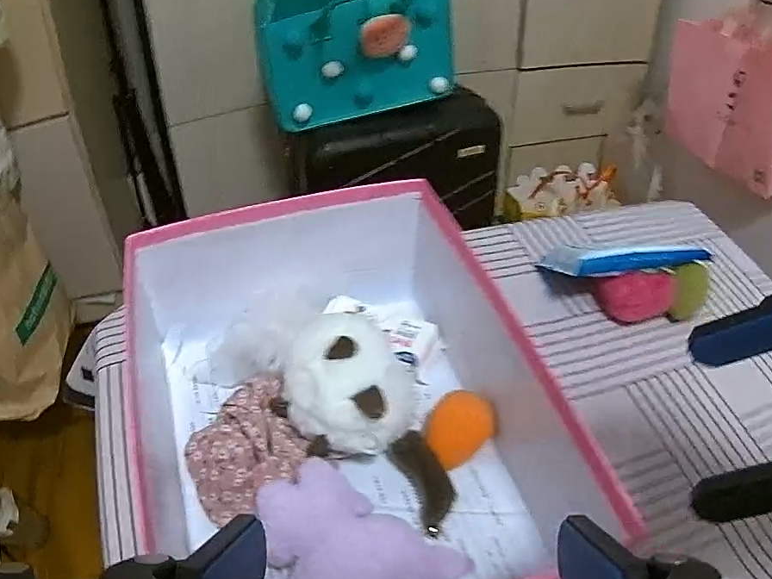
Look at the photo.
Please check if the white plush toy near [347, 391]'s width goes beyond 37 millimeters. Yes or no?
yes

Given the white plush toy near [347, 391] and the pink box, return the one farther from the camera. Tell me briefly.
the pink box

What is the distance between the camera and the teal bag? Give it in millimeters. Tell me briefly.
That's 866 millimeters.

